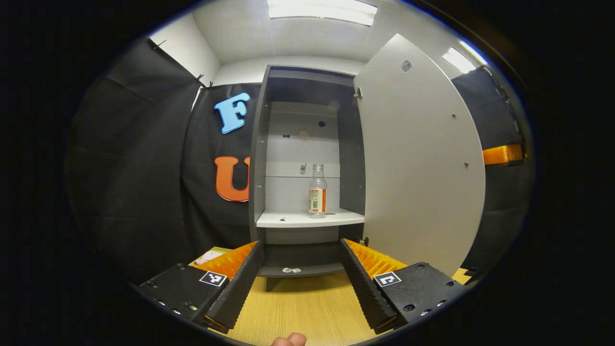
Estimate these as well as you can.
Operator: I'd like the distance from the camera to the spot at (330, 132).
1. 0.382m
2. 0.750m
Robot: 2. 0.750m
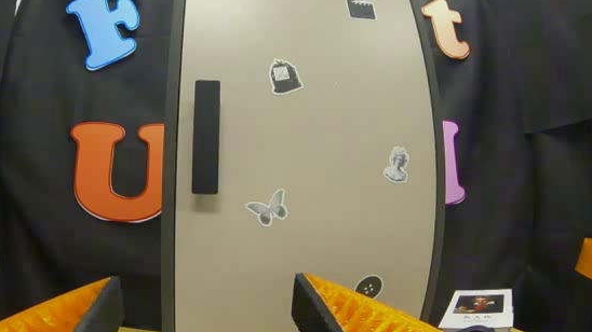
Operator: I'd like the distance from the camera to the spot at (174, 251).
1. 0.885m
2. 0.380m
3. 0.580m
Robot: 2. 0.380m
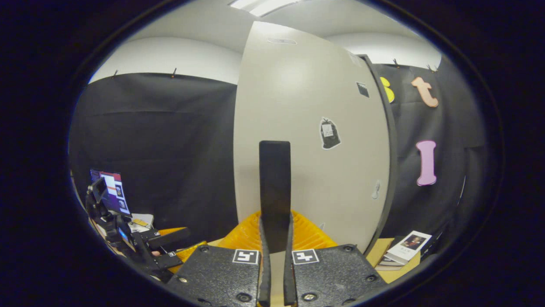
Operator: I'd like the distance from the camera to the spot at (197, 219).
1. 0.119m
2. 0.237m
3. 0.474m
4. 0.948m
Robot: 3. 0.474m
